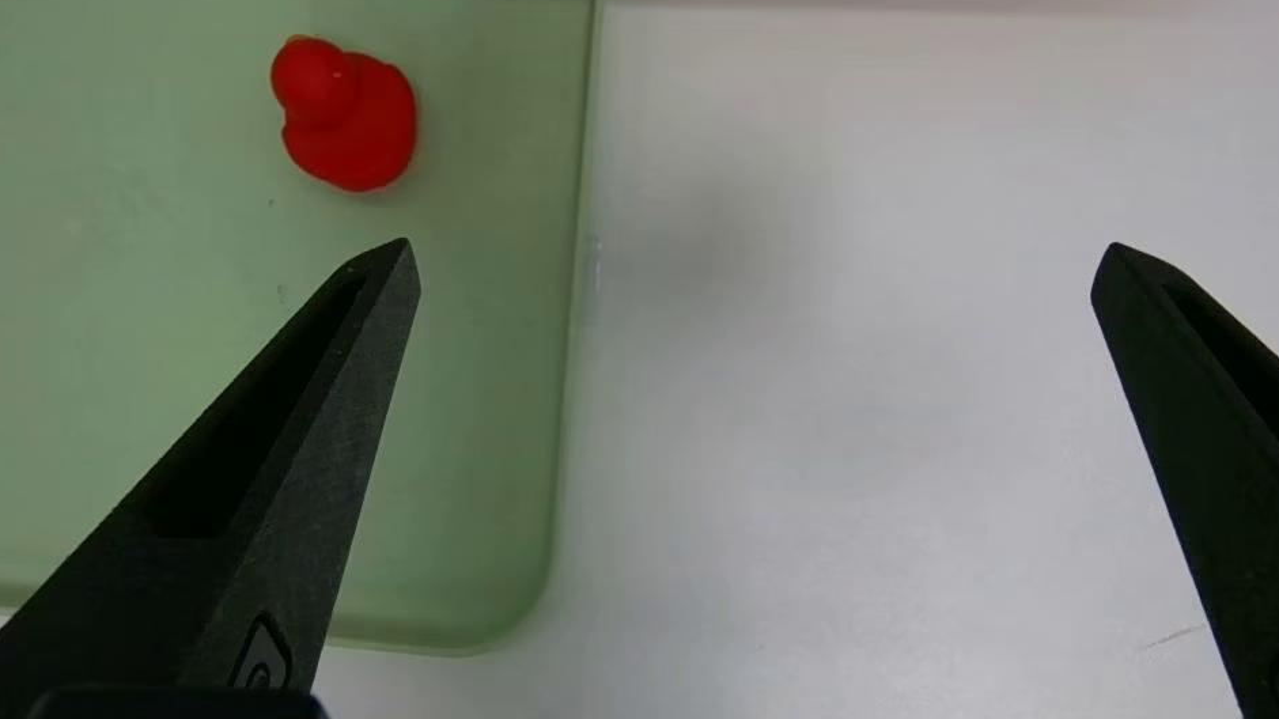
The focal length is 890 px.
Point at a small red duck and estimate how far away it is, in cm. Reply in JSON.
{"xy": [347, 116], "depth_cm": 28.5}
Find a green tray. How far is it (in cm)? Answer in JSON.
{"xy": [4, 360], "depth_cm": 31.3}
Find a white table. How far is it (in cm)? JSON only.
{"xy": [886, 360], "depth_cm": 29.8}
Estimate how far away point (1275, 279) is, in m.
0.294
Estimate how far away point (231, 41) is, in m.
0.323
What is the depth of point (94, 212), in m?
0.318
